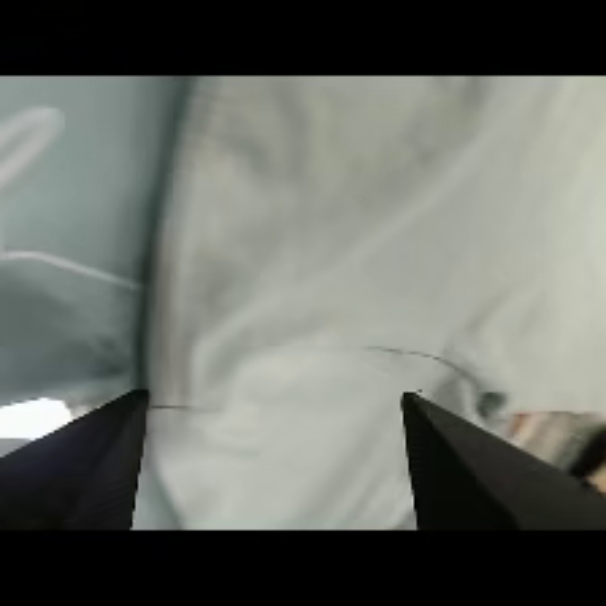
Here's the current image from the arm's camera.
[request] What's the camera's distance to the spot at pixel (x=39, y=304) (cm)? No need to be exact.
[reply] 15
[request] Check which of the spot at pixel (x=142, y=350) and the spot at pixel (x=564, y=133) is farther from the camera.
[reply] spot at pixel (x=564, y=133)
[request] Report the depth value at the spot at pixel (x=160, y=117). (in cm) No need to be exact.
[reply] 15
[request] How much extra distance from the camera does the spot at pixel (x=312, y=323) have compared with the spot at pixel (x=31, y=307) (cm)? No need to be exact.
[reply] 7
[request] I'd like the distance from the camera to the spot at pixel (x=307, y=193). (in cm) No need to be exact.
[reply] 19
